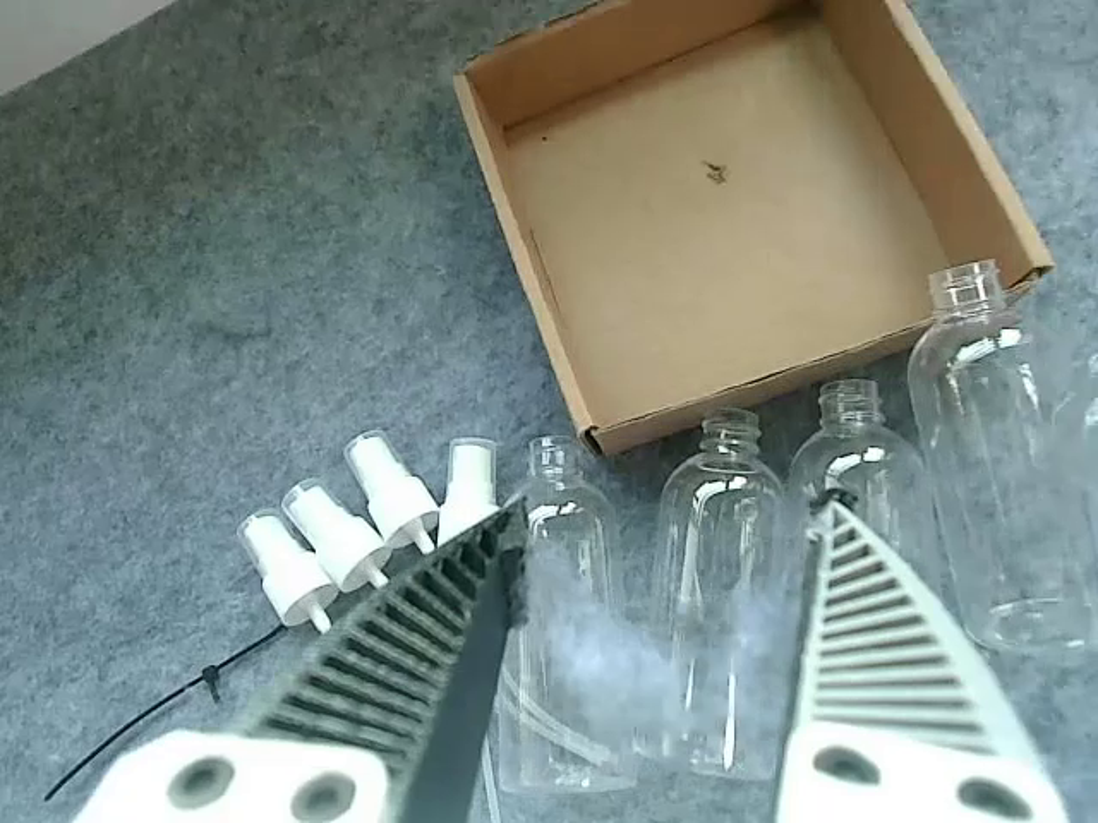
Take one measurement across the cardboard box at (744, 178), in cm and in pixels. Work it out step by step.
True size ≈ 15.3 cm
Edges: (516, 263), (961, 98)
Size in the image = sqrt((961 - 516)^2 + (263 - 98)^2) = 475 px
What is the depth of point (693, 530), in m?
0.26
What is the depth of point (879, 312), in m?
0.28
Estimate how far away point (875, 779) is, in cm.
7.2
